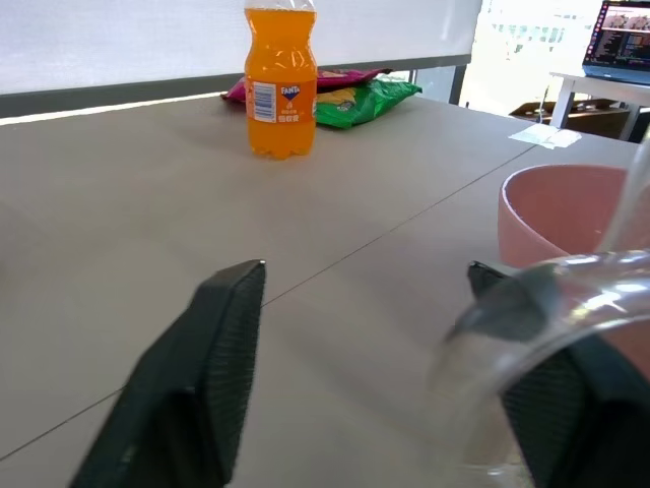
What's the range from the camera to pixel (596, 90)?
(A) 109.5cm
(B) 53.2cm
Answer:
A
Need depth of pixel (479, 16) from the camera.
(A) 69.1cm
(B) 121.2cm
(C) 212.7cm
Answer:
B
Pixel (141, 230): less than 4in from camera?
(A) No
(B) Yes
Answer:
A
